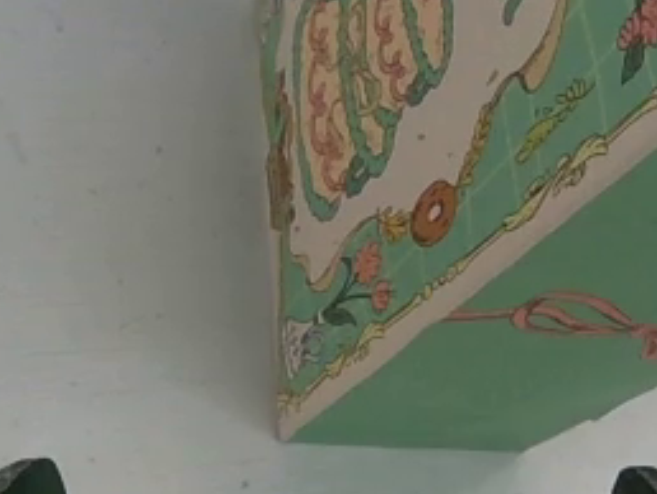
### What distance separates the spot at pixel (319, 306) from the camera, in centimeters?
34.7 cm.

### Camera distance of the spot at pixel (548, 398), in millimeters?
342 mm.

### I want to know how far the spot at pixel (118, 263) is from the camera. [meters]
0.376 m.

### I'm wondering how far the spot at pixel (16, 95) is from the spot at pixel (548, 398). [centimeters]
22.8 cm.

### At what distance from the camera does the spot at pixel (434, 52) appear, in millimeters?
302 mm.

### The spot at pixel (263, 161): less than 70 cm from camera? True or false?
True.

